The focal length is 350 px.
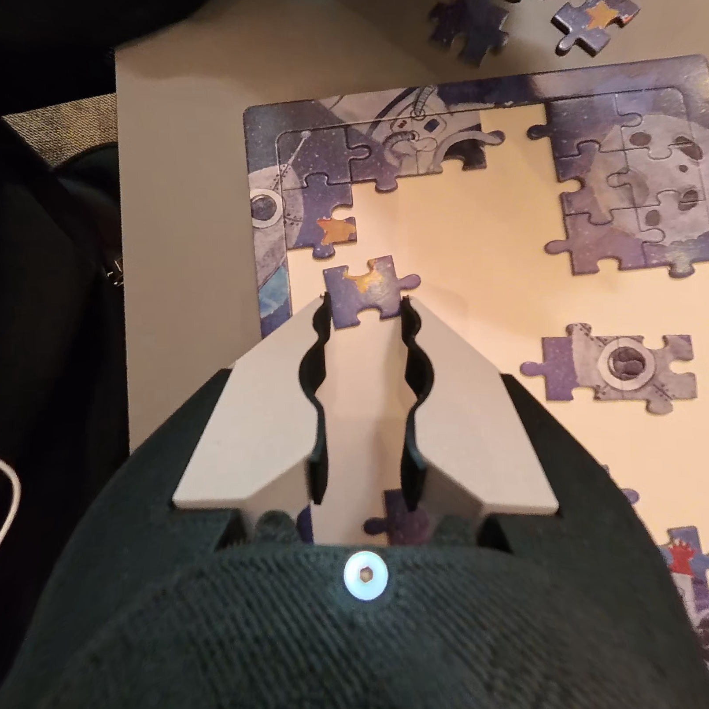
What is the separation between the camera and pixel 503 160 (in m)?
0.153

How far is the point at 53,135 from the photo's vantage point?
2.930ft

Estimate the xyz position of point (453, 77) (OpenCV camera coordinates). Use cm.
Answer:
(4.6, -13.0, 15.5)

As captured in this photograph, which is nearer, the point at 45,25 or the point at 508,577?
the point at 508,577

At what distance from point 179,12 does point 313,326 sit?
0.178 meters

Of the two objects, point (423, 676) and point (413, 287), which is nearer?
point (423, 676)

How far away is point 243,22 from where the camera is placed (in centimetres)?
16.2

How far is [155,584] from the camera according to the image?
0.184 ft

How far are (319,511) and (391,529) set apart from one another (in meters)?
0.031

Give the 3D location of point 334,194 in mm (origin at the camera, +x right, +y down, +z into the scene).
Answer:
(-9, -73, 157)

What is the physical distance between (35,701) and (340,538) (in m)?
0.116

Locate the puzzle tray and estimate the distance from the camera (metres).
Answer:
(448, 255), 0.154 metres

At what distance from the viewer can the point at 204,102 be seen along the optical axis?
162 millimetres

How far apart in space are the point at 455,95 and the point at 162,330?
0.171m

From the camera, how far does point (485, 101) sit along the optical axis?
0.505 feet

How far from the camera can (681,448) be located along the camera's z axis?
14.7cm

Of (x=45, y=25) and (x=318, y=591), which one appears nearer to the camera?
(x=318, y=591)

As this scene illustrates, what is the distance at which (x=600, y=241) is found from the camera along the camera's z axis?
0.149m

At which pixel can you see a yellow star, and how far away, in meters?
(365, 283), 0.156 meters
